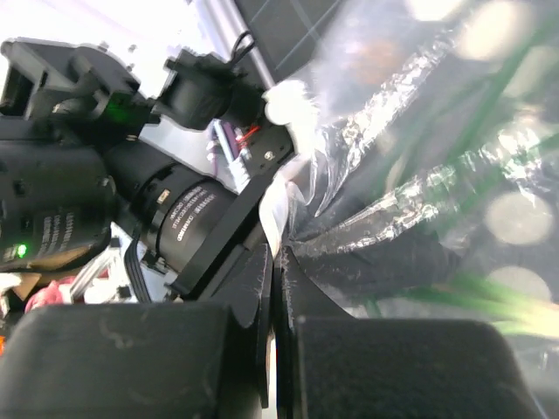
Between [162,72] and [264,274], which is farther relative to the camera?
[162,72]

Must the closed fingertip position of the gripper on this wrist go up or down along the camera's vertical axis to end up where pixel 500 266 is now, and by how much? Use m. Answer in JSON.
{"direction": "down", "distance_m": 0.036}

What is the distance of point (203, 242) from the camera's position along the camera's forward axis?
0.16 meters

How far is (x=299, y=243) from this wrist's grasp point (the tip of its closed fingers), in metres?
0.02

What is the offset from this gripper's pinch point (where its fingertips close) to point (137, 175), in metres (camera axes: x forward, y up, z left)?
(0.045, 0.037, 0.079)

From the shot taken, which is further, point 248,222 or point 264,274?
point 248,222

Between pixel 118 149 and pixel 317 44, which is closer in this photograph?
pixel 118 149

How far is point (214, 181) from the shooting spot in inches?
7.99

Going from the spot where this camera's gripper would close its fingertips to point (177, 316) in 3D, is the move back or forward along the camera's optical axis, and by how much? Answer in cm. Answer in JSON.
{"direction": "back", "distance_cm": 11.2}

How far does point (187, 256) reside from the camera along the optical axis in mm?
180

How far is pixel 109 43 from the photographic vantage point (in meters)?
0.35

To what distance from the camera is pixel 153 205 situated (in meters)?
0.19

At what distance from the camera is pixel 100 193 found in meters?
0.17

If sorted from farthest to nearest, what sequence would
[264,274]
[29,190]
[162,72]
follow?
1. [162,72]
2. [29,190]
3. [264,274]

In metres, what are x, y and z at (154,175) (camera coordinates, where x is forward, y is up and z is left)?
(0.194, 0.019, 0.072)

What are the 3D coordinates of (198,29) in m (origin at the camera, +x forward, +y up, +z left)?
(0.595, 0.316, 0.144)

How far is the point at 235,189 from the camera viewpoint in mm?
518

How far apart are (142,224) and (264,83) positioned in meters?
0.35

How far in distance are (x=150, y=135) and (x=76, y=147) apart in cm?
54.9

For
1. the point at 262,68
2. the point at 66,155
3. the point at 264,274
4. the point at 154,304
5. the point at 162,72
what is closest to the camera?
the point at 154,304

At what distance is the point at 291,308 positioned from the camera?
77 mm

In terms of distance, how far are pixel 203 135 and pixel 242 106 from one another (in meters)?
0.15

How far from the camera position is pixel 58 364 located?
0.101 ft

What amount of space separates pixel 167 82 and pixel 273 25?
202 mm

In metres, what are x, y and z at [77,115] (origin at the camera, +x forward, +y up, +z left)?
(0.193, 0.053, 0.116)

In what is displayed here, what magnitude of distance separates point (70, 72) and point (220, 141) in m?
0.34

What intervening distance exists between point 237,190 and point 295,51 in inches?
8.33
